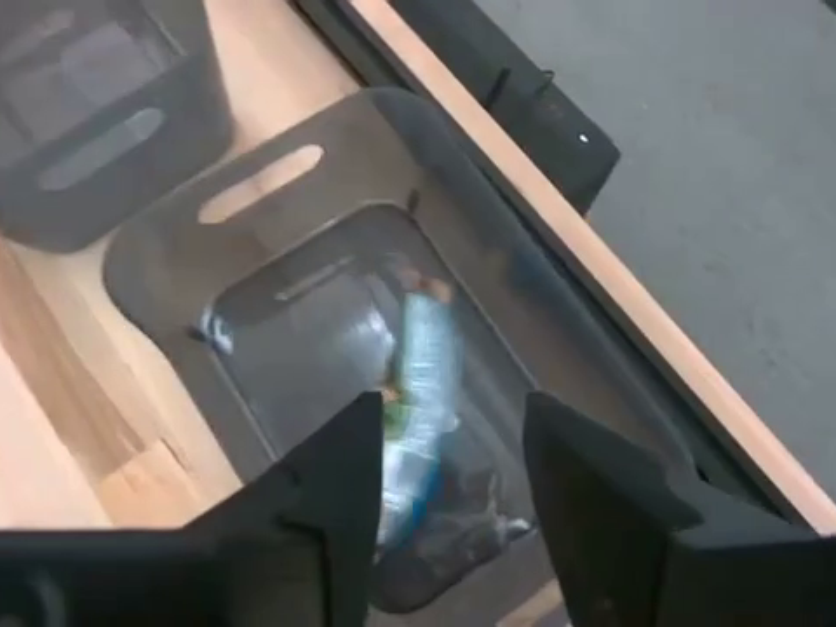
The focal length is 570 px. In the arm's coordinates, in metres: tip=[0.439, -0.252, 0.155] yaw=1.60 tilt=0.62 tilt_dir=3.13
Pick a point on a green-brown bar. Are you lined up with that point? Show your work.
Green-brown bar: pixel (397, 415)
Where the gripper would land if it went straight down: (420, 442)
Offset right in the image ≈ -0.009 m
Offset up in the image ≈ 0.011 m
Image right, in the arm's axes = (cos(yaw), sin(yaw)) = (cos(1.60), sin(1.60)) = (-0.029, 1.000)
Image up, in the arm's axes = (-sin(yaw), cos(yaw)) = (-1.000, -0.029)
Move = offset right × image right + offset up × image up = -0.009 × (-0.029, 1.000) + 0.011 × (-1.000, -0.029) = (-0.011, -0.009) m
New position = tip + move = (0.439, -0.252) + (-0.011, -0.009) = (0.428, -0.261) m
Length of the move = √((-0.011)² + (-0.009)²) = 0.014 m
Lined up (within 0.02 m)? 0.014 < 0.02, so yes
